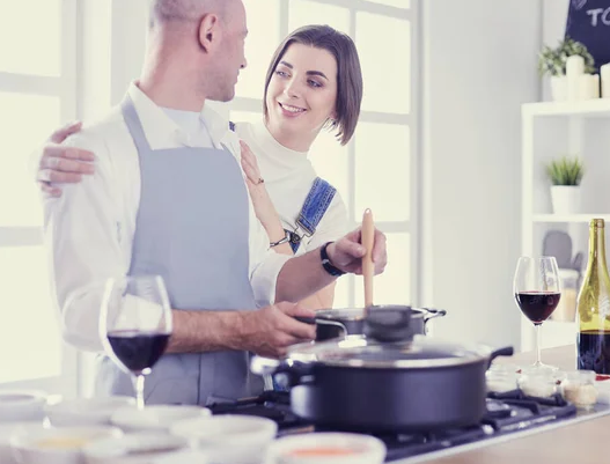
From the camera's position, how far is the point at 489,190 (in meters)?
5.11

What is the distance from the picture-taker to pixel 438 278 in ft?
15.8

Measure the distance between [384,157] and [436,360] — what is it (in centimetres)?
345

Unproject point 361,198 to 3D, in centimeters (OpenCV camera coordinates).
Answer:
(25, -15, 464)

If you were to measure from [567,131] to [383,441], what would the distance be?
4.11 m

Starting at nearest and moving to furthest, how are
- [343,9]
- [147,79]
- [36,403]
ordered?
1. [36,403]
2. [147,79]
3. [343,9]

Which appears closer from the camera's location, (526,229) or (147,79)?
(147,79)

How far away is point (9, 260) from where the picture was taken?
333 cm

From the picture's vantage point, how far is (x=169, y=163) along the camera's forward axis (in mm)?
2112

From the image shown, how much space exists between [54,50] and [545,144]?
8.60 ft

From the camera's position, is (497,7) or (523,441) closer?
(523,441)

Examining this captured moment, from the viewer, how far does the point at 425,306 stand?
4.76 meters

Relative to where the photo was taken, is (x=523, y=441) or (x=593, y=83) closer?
(x=523, y=441)

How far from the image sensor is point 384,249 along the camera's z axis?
2086 millimetres

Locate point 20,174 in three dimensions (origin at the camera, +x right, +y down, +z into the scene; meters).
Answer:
(-0.93, -0.19, 3.38)

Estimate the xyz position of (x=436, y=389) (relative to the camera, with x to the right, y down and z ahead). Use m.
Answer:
(0.17, 0.20, 1.33)

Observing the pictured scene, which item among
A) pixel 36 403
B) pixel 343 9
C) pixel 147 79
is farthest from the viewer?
pixel 343 9

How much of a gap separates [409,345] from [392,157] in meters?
3.43

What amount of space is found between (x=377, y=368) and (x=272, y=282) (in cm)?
102

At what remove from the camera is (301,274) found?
234 centimetres

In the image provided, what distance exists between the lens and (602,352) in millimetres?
2145

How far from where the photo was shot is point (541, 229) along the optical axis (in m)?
5.08

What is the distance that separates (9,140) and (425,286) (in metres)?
2.19
